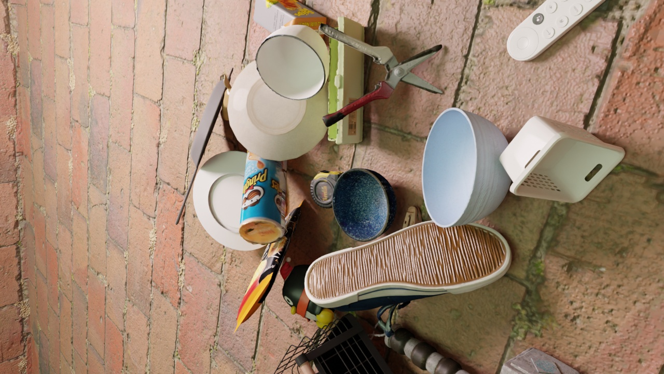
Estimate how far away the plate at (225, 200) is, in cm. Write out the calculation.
Endpoints: (220, 153), (238, 250)
Real span ≈ 20.0 cm
Span in pixels = √((238 − 220)² + (250 − 153)²) = 99 px
Focal length ≈ 480 px
Distance from the camera = focal length × real span / span in pixels = 480 × 20.0 / 99 = 97.0 cm
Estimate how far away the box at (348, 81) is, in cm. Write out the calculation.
Endpoints: (346, 17), (343, 144)
Real span ≈ 20.1 cm
Span in pixels = √((346 − 343)² + (144 − 17)²) = 127 px
Distance from the camera = focal length × real span / span in pixels = 480 × 20.1 / 127 = 76.0 cm
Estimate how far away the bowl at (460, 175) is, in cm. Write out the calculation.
Endpoints: (457, 108), (457, 225)
Real span ≈ 14.8 cm
Span in pixels = 225 − 108 = 117 px
Distance from the camera = focal length × real span / span in pixels = 480 × 14.8 / 117 = 60.7 cm
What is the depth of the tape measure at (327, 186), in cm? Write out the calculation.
Endpoints: (330, 171), (320, 207)
Real span ≈ 6.5 cm
Span in pixels = √((330 − 320)² + (207 − 171)²) = 37 px
Distance from the camera = focal length × real span / span in pixels = 480 × 6.5 / 37 = 84.3 cm
